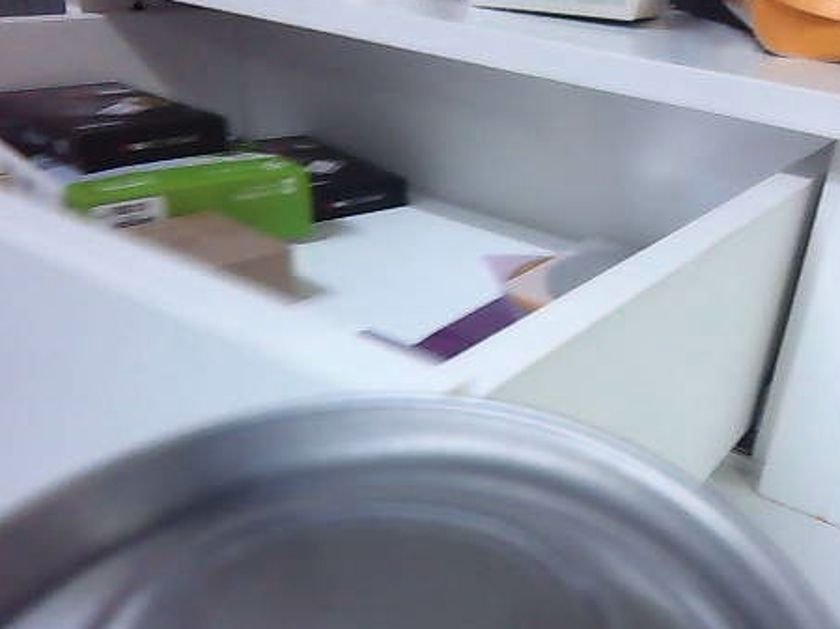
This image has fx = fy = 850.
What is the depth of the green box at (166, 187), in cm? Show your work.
Physical span ≈ 14.1 cm
Edge pixels: (78, 180), (311, 199)
Span in the image = sqrt((311 - 78)^2 + (199 - 180)^2) = 234 px
Depth = focal length * physical span / span in the image = 850 * 14.1 / 234 = 51.2 cm
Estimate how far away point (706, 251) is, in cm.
30.5
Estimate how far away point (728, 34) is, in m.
0.540
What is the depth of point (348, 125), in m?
0.676
